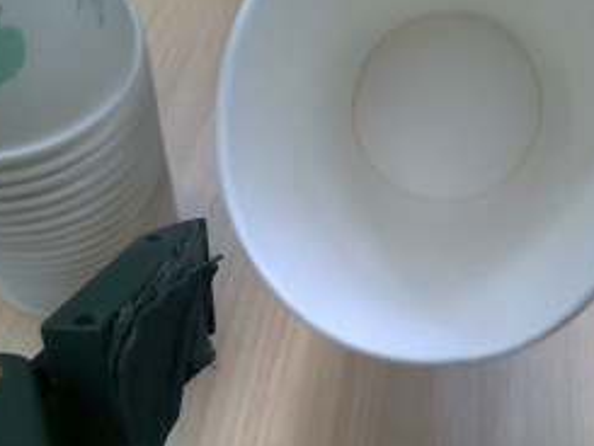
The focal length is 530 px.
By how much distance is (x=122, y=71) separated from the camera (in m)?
0.13

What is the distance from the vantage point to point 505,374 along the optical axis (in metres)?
0.21

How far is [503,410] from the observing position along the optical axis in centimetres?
20.1

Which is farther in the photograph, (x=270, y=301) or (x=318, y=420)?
(x=270, y=301)

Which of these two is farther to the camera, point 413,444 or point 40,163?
point 413,444

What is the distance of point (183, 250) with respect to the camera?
0.09m

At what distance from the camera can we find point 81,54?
0.381ft

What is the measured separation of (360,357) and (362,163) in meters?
0.12

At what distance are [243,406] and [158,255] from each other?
4.95 inches

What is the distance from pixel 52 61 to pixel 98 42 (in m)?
0.01

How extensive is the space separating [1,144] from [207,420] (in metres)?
0.12

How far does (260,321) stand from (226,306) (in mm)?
15

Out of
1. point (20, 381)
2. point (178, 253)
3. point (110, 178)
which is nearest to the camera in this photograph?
point (20, 381)

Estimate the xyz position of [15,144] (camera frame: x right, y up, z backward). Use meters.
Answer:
(-0.059, 0.017, -0.120)

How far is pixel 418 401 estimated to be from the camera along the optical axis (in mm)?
200

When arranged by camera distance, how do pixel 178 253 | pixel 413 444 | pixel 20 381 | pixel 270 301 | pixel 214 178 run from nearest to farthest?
pixel 20 381 → pixel 178 253 → pixel 413 444 → pixel 270 301 → pixel 214 178

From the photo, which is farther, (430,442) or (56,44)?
(430,442)

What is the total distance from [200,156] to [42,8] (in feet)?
0.47

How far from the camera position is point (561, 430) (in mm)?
198

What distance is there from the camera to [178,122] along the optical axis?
10.06 inches

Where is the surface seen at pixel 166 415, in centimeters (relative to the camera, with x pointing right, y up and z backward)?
(-1.9, -2.9, -8.1)

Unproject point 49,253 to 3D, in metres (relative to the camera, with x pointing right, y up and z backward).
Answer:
(-0.070, -0.009, -0.158)

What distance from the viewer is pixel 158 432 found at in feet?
0.26
